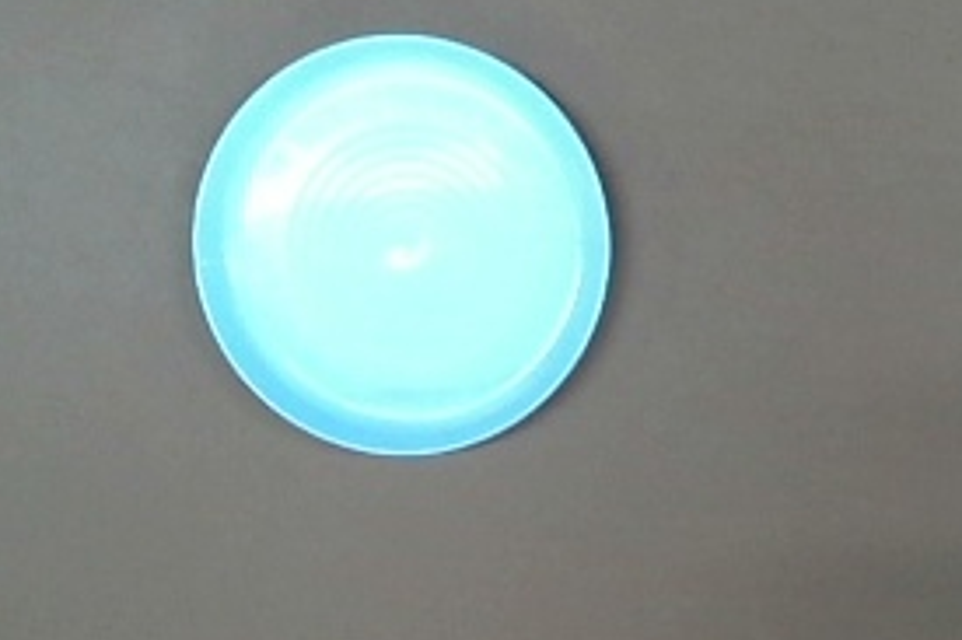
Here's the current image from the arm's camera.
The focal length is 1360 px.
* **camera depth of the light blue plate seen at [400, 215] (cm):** 60.9
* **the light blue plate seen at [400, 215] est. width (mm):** 185
